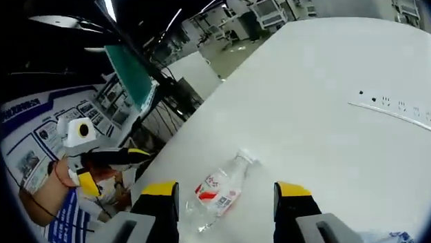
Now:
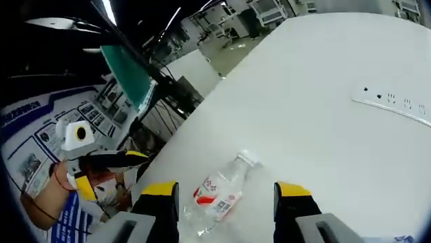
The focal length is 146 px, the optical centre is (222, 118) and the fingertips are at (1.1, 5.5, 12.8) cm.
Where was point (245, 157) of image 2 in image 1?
[245, 155]
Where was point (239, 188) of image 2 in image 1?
[239, 185]
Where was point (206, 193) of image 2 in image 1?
[208, 189]
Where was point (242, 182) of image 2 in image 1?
[241, 179]
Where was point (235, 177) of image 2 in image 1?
[235, 174]
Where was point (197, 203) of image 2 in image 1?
[199, 199]
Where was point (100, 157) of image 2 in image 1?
[102, 154]
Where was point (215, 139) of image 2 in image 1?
[215, 139]
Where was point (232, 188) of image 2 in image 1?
[232, 185]
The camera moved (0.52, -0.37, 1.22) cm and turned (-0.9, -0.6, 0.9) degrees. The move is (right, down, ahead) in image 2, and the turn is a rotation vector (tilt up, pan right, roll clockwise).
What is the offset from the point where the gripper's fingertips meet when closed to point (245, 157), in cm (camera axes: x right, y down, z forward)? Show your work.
Same point in image 1: (245, 155)
Lens distortion: small
With the camera's turn undone = (245, 155) rotated by (0.9, 0.6, -0.9) degrees = (247, 152)
Parallax in y = 152 - 157 = -5 px, too small to triangulate
Depth by eye ~ 21.1 cm
Right of the camera = (x - centre x) * depth / focal length = (245 - 222) * 21.1 / 146 = 3.3 cm
Down from the camera = (y - centre y) * depth / focal length = (157 - 118) * 21.1 / 146 = 5.6 cm
Offset = (right, down, depth) - fingertips = (3.3, 5.6, 21.1) - (1.1, 5.5, 12.8) = (2.2, 0.1, 8.3) cm
Would closing now pinch that exact spot? no
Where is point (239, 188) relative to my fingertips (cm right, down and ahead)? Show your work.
Same point in image 1: (239, 185)
Lens distortion: small
With the camera's turn undone = (239, 185) rotated by (0.9, 0.6, -0.9) degrees = (241, 182)
Parallax in y = 182 - 188 = -6 px, too small to triangulate
Depth by eye ~ 19.6 cm
Right of the camera ~ 2.5 cm
Down from the camera ~ 10.2 cm
Offset = (right, down, depth) - fingertips = (2.5, 10.2, 19.6) - (1.1, 5.5, 12.8) = (1.4, 4.7, 6.8) cm
Would closing now pinch that exact spot? no
